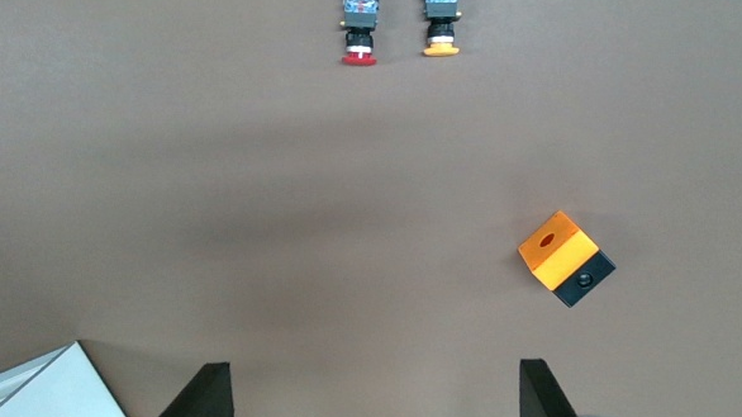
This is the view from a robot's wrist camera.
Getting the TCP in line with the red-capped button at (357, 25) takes 39 mm left and 192 mm up.
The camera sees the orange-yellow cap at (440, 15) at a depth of 516 mm.
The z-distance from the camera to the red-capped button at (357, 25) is 519 mm.
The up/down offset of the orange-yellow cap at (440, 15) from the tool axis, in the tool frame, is 202 mm up.
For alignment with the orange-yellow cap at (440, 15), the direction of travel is right.
